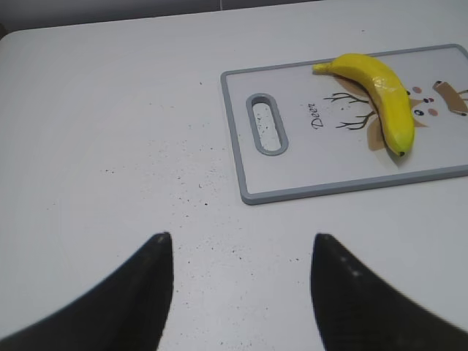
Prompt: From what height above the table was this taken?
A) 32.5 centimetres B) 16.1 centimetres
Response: A

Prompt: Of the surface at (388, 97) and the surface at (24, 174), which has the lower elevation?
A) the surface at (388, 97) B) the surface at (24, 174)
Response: B

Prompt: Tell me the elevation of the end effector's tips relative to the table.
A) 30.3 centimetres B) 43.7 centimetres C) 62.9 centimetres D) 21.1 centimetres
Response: D

